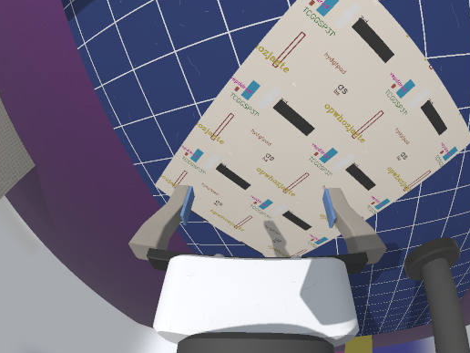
To grasp pixel <210, 45>, the jaws have to slide left.
Looking through the camera, the sheet of paper @ <318, 123> is about 20.5 centimetres away.
From where the picture was taken, pixel <210, 45> is about 18.4 centimetres away.
The lateral offset of the sheet of paper @ <318, 123> from the gripper fingertips is 5.0 centimetres right.
